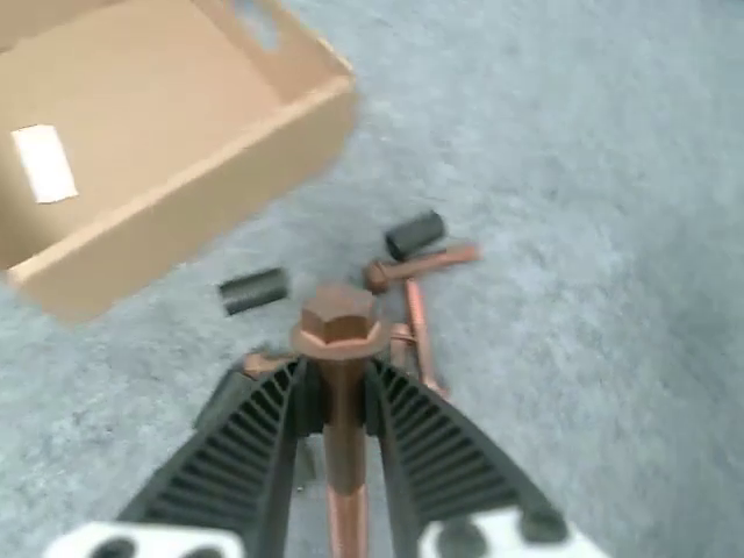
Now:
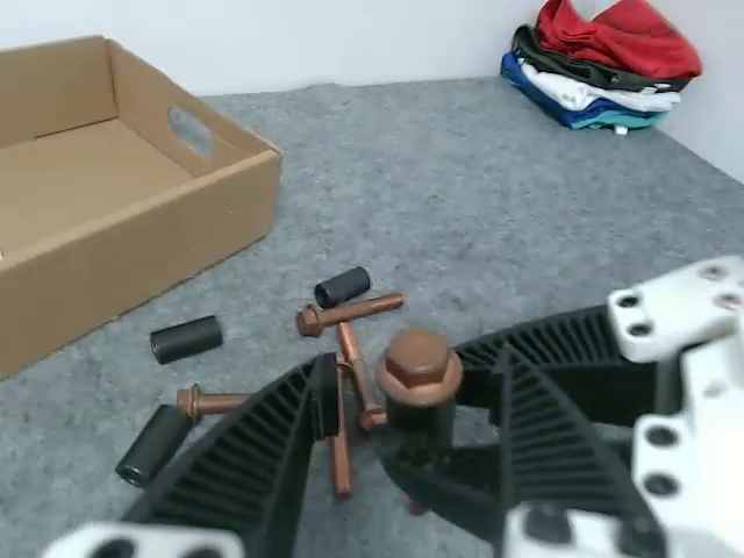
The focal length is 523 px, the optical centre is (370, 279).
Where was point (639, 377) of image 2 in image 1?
moved
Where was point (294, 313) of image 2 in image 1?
[361, 264]
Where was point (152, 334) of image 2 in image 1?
[220, 287]
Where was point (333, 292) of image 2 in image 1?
[402, 243]
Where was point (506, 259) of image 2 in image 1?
[605, 200]
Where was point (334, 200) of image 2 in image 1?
[417, 107]
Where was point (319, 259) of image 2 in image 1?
[394, 190]
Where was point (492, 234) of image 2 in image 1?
[597, 163]
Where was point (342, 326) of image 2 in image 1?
[408, 284]
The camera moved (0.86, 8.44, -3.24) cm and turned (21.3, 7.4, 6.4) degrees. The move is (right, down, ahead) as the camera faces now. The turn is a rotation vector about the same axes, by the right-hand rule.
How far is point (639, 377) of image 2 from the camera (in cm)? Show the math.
Match in image 1: it moved, so can't triangulate
Estimated depth: about 12.7 cm
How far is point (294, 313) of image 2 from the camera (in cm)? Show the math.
Match in image 1: (361, 264)
Lens distortion: small
Without the rotation = (361, 264) rotated by (-21.3, -7.4, -6.4) degrees = (299, 472)
Parallax in y = 472 - 313 = 159 px
Pixels from centre = 472 - 279 = 193 px
Depth = (focal length * move down - pixels from centre * move ahead) / parallax = (523 * 8.44 - 193 * (-3.24)) / 159 = (4414.12 - (-625.32)) / 159 = 5039.44 / 159 = 31.7 cm
